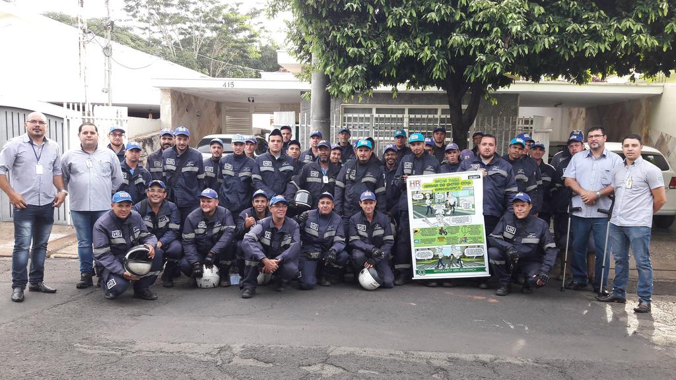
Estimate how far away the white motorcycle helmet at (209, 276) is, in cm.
671.5
